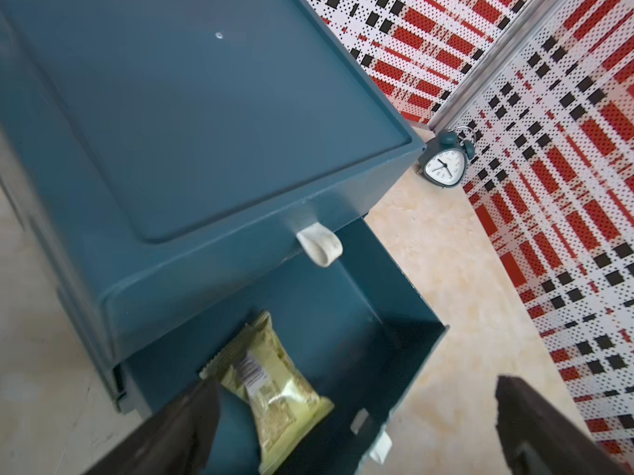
If the gripper's fingertips can go 30 cm, is the drawer at pixel (360, 331) too far away to reach in a straight line? Reply YES or NO. -> NO
Is the yellow cookie packet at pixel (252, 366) to the left of the robot's fingers? Reply YES or NO. -> YES
